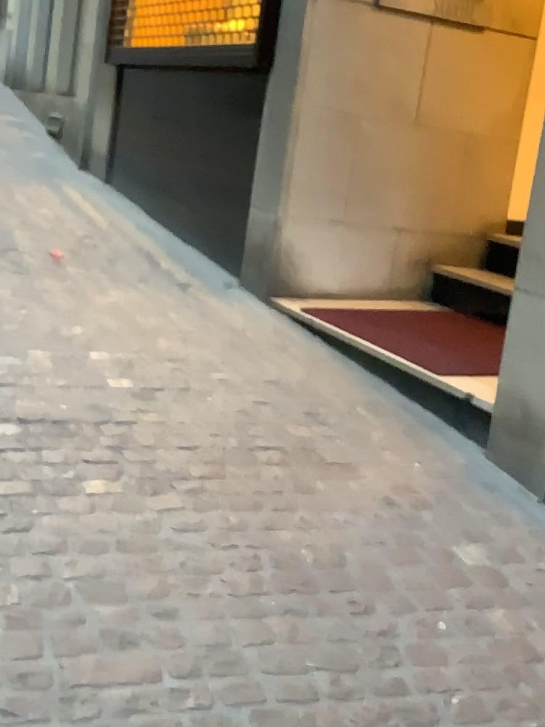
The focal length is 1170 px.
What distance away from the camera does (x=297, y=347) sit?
4683 mm

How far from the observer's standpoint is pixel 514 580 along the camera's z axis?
2.90m

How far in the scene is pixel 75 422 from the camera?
3496 mm

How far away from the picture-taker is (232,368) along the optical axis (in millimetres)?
4256

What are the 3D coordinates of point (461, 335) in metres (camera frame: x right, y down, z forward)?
(0.78, -0.11, 4.83)

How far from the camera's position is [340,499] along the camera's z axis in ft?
10.6

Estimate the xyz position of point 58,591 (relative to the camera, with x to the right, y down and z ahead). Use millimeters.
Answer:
(-450, 479, 2532)

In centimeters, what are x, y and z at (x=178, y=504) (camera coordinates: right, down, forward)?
(-24, 36, 305)

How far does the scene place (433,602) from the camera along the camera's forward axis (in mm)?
2724

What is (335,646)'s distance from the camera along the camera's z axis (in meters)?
2.47

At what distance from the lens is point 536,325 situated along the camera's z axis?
3458mm

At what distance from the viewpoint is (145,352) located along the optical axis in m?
4.27
